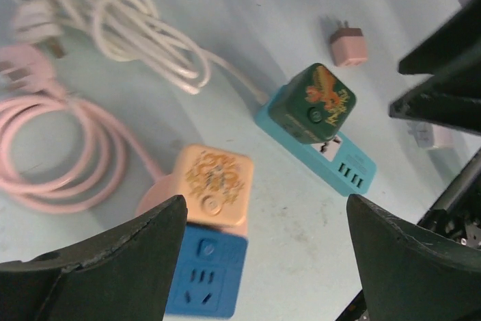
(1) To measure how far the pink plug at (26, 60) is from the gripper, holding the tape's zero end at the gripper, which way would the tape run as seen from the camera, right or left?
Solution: left
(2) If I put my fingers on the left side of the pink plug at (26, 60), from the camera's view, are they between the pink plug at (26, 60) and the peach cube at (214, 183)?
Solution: no
